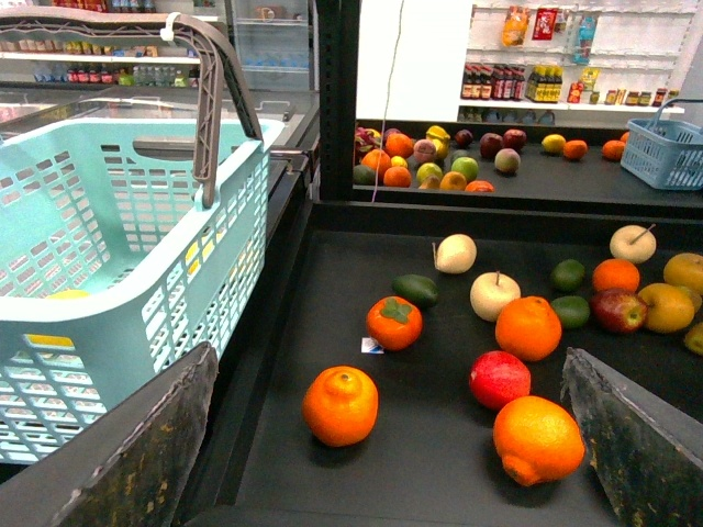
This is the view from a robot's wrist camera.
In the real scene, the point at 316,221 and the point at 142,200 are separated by 20.1 in, point to point.
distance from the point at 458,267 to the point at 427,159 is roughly 26.9 in
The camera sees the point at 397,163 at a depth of 54.4 in.
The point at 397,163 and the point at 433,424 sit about 38.3 in from each other.
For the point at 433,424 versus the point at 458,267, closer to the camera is the point at 433,424.
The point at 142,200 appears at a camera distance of 22.1 in.
